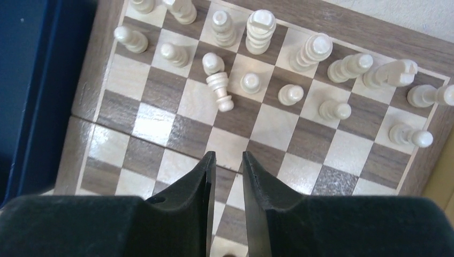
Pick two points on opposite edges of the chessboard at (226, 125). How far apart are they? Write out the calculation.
Physical size ≈ 25.3 cm
Opposite edges: (102, 77), (398, 192)
Apparent size = √((398 - 102)² + (192 - 77)²) = 318 px
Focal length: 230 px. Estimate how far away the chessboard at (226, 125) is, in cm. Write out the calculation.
Depth = focal length × physical size / apparent size = 230 × 25.3 / 318 = 18.3 cm
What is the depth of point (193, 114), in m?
0.18
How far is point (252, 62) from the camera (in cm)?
17.7
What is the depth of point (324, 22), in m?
0.17
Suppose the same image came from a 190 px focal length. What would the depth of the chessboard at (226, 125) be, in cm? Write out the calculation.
Depth = focal length × physical size / apparent size = 190 × 25.3 / 318 = 15.1 cm
